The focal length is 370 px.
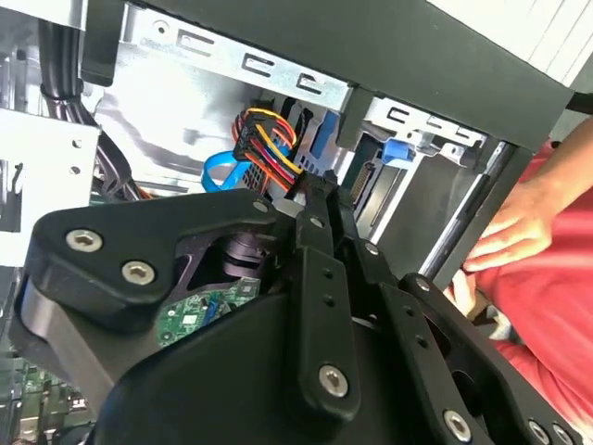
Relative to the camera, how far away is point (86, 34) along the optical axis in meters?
0.106

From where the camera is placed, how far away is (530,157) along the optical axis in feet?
0.686

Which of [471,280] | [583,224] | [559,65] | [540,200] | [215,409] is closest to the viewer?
[215,409]

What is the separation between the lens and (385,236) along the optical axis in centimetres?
29.8

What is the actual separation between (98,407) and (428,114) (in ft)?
0.540

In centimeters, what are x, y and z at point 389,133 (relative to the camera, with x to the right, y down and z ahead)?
(4.8, -4.4, 18.4)

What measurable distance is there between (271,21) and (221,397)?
0.113 m

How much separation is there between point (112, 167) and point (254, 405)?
0.146 m

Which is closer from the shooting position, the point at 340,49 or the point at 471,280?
the point at 340,49

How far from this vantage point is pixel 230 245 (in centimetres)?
10.8

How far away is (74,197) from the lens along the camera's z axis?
13.3 centimetres

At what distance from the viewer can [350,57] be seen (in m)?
0.137

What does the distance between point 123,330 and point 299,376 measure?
1.32 inches

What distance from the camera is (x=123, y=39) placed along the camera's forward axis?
11.0 centimetres

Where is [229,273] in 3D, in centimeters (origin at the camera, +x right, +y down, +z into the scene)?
(-1.9, 1.6, 10.8)

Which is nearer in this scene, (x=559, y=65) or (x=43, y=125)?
(x=43, y=125)

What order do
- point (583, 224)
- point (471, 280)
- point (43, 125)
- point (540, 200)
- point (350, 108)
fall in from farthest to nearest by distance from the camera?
point (583, 224), point (471, 280), point (540, 200), point (350, 108), point (43, 125)

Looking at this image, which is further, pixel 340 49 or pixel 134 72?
pixel 134 72

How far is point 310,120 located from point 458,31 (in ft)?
0.331

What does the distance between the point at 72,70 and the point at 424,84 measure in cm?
13.8

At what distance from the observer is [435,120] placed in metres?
0.172

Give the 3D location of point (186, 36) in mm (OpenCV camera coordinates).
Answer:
(-34, -58, 114)

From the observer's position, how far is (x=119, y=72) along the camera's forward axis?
0.259 meters
